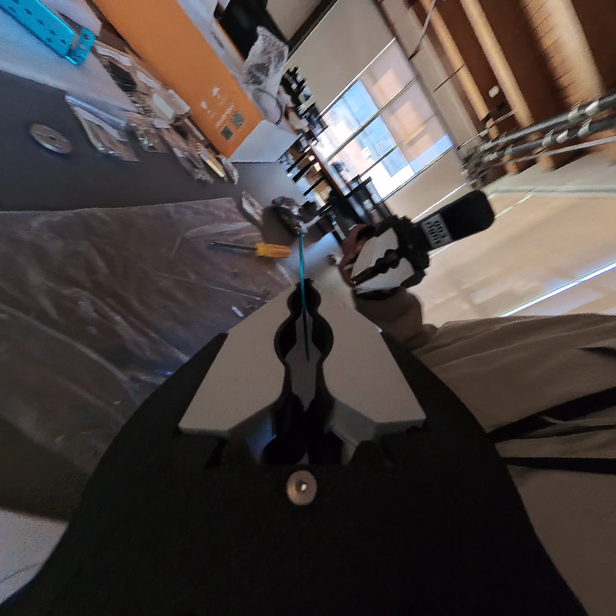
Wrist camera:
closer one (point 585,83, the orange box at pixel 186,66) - The orange box at pixel 186,66.
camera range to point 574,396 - 25 cm.
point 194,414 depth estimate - 7 cm.
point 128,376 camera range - 14 cm.
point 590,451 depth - 22 cm.
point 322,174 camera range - 238 cm.
